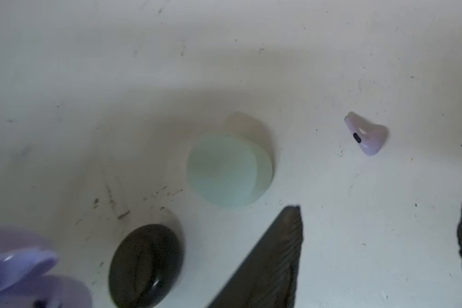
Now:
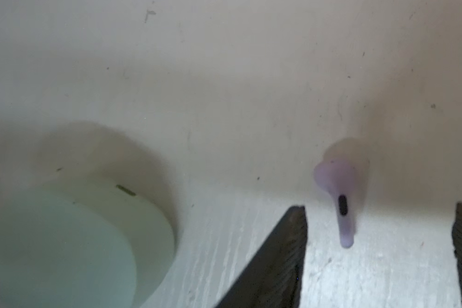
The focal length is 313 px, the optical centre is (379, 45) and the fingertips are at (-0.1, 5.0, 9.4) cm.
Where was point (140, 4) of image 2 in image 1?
[256, 44]
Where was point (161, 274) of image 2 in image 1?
[267, 185]
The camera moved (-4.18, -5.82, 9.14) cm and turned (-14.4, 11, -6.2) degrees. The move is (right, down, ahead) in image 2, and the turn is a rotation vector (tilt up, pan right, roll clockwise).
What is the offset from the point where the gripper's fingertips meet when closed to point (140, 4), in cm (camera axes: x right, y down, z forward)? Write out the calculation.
Same point in image 1: (256, 44)
Lens distortion: small
Without the rotation = (256, 44) rotated by (14.4, -11, 6.2) degrees = (178, -60)
Parallax in y = -60 - 4 = -64 px
Pixels from centre = -60 - 45 = -105 px
Depth = (focal length * move down - pixels from centre * move ahead) / parallax = (313 * (-5.82) - (-105) * 9.14) / (-64) = (-1821.66 - (-959.7)) / (-64) = -861.96 / (-64) = 13.5 cm
Right of the camera ~ -10.4 cm
Down from the camera ~ -1.6 cm
Offset = (right, down, depth) - fingertips = (-10.4, -1.6, 13.5) - (-0.1, 5.0, 9.4) = (-10.3, -6.6, 4.1) cm
Would the fingertips close on that exact spot? no
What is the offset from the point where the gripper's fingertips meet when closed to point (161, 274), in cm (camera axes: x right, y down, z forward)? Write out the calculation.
Same point in image 1: (267, 185)
Lens distortion: small
Without the rotation = (267, 185) rotated by (14.4, -11, 6.2) degrees = (194, 91)
Parallax in y = 91 - 274 = -183 px
Pixels from centre = 91 - 45 = 46 px
Depth = (focal length * move down - pixels from centre * move ahead) / parallax = (313 * (-5.82) - 46 * 9.14) / (-183) = (-1821.66 - 420.44) / (-183) = -2242.1 / (-183) = 12.3 cm
Right of the camera ~ -8.7 cm
Down from the camera ~ 8.5 cm
Offset = (right, down, depth) - fingertips = (-8.7, 8.5, 12.3) - (-0.1, 5.0, 9.4) = (-8.6, 3.5, 2.9) cm
Would the fingertips close on that exact spot? no
